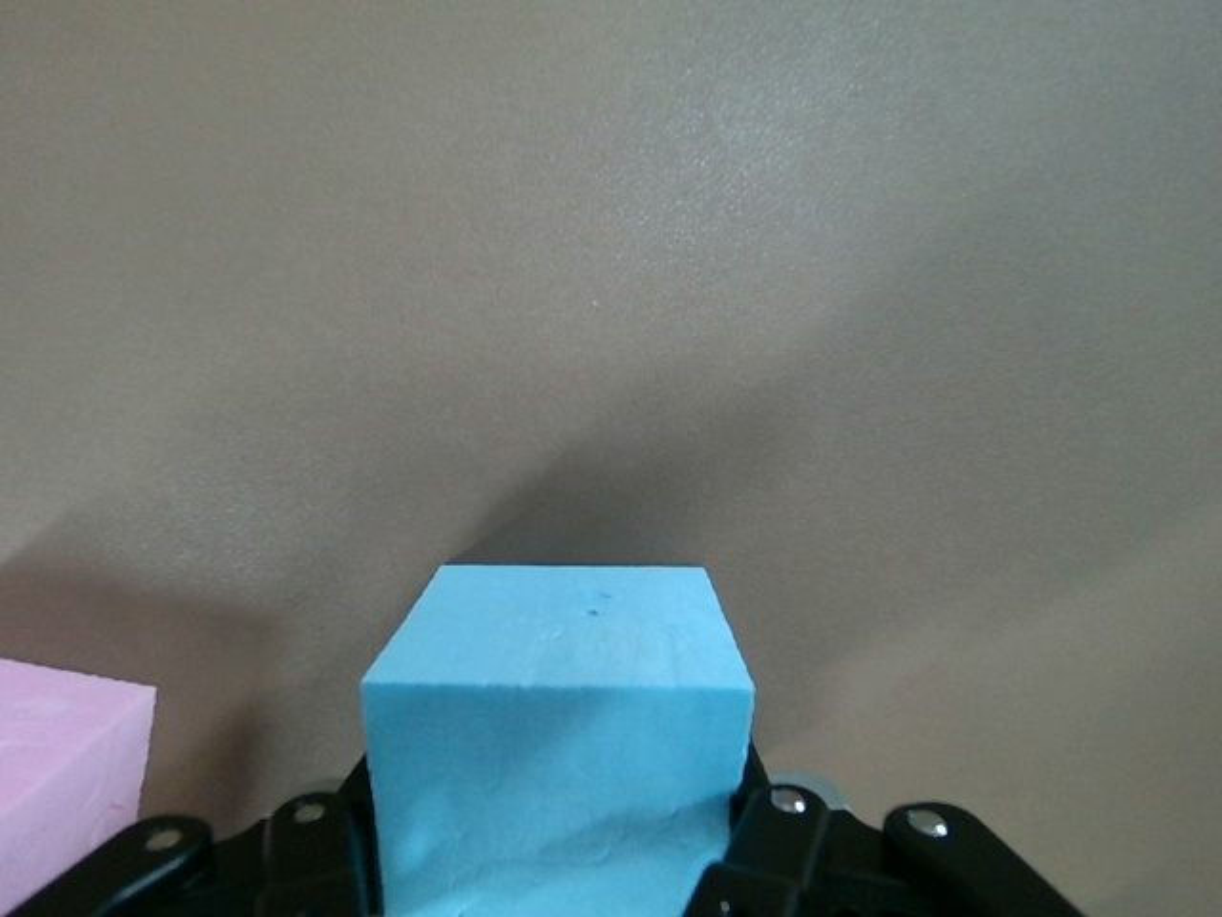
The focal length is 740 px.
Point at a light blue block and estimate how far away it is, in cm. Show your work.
Pixel: (558, 711)
Edge pixels: (369, 741), (747, 741)
Size in pixels = 747 - 369 = 378 px
Real size ≈ 6.0 cm
Distance = focal length · real size / size in pixels = 740 · 6.0 / 378 = 11.7 cm
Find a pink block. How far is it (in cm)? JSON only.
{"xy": [73, 730], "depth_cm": 15.2}
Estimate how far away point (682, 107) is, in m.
0.155
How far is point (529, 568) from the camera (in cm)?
16.6
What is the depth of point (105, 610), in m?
0.168
